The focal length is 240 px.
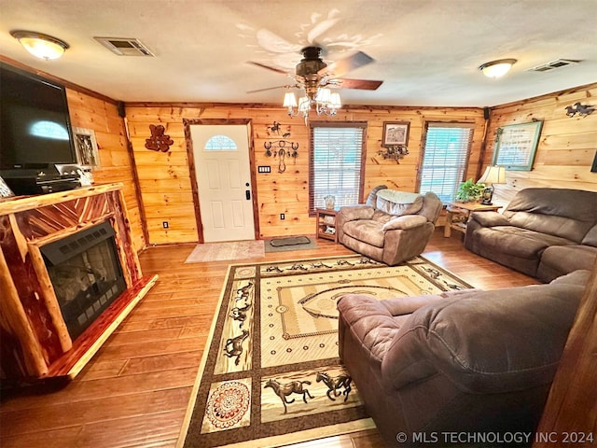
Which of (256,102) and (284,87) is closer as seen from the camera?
(284,87)

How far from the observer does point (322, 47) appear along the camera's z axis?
1.92m

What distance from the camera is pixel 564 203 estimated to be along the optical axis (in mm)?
3166

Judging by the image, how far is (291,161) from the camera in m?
4.32

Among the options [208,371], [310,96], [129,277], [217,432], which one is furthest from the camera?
[129,277]

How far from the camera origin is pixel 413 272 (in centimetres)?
312

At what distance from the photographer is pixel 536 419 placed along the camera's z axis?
0.96 metres

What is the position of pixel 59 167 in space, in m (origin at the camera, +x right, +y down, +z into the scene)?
(-2.22, -0.52, 2.26)

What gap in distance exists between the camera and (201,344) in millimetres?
1979

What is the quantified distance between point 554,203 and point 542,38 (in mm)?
2409

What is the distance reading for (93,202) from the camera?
228 cm

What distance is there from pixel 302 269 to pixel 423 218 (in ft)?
5.82

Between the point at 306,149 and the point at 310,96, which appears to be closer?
the point at 310,96

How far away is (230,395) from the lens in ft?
5.07

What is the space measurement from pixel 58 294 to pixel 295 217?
131 inches

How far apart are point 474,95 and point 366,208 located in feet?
7.54

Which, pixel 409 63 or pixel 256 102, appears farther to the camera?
pixel 256 102

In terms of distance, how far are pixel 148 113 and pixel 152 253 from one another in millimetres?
2215

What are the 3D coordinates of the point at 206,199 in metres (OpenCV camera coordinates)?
(-1.60, -0.43, 4.22)

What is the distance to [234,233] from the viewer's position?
443 cm

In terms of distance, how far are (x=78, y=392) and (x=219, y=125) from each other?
361 cm

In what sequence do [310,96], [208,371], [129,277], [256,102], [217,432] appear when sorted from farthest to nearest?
[256,102]
[129,277]
[310,96]
[208,371]
[217,432]

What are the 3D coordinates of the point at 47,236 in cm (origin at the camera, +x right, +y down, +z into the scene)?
(-178, 9, 172)
